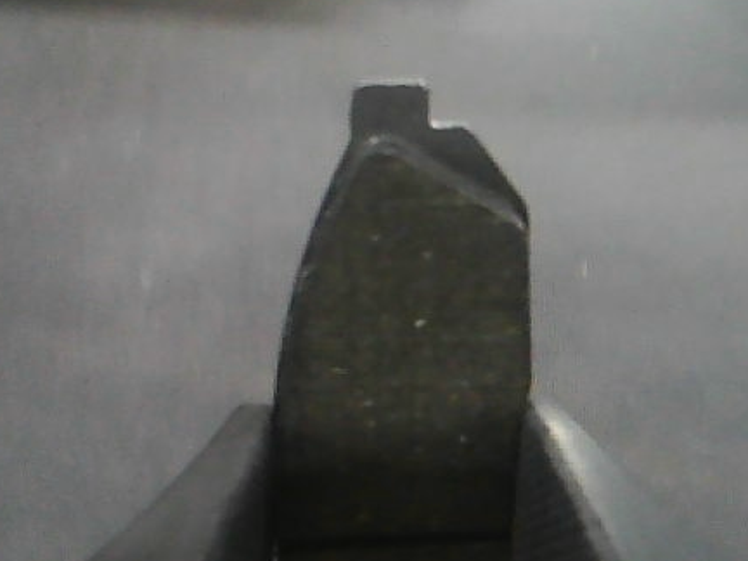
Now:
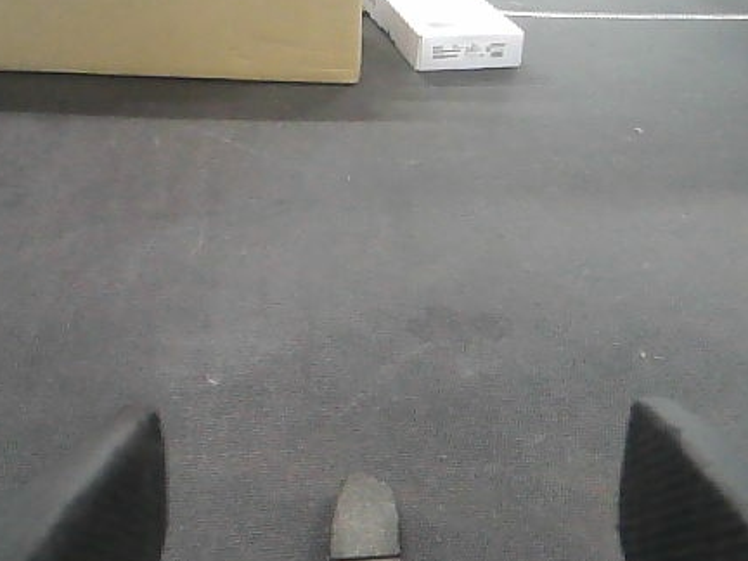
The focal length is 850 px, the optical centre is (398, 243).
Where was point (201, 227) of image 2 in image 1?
[138, 125]
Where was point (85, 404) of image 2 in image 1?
[8, 296]
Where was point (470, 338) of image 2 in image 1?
hidden
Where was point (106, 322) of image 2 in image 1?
[32, 216]
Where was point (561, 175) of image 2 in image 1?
[513, 93]
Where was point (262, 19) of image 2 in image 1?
out of view
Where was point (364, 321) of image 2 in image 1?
[305, 226]
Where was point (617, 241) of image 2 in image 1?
[565, 159]
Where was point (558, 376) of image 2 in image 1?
hidden
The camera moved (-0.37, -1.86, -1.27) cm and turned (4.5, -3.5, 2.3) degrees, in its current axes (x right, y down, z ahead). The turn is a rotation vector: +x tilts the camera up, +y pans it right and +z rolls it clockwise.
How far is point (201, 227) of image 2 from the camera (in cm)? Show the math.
In image 1: (138, 125)
Lens distortion: small
Corrected for the turn = (138, 125) rotated by (-4.5, 3.5, -2.3) degrees = (192, 203)
Parallax in y = 203 - 227 = -24 px
Pixels from centre = 203 - 243 = -40 px
Depth = (focal length * move down - pixels from centre * move ahead) / parallax = (850 * (-1.86) - (-40) * (-1.27)) / (-24) = (-1581 - 50.8) / (-24) = -1631.8 / (-24) = 68.0 cm
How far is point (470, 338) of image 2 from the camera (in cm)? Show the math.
In image 1: hidden, so can't triangulate
Depth by eye: about 56.7 cm
